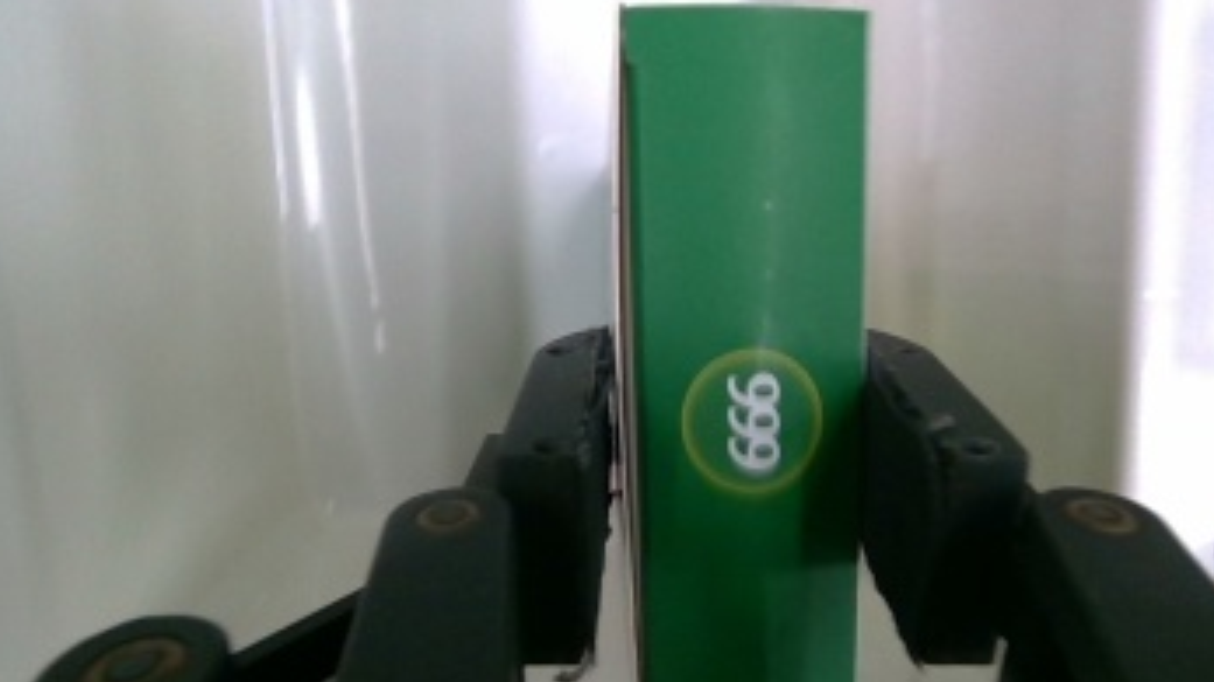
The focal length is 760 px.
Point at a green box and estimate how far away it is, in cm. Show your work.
Position in the image: (743, 75)
Edges: (627, 389), (858, 389)
Span in the image = 858 − 627 = 231 px
Real span ≈ 2.7 cm
Distance from the camera = focal length × real span / span in the image = 760 × 2.7 / 231 = 8.9 cm
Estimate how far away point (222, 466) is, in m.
0.218
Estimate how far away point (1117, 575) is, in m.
0.063
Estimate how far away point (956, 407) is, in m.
0.083
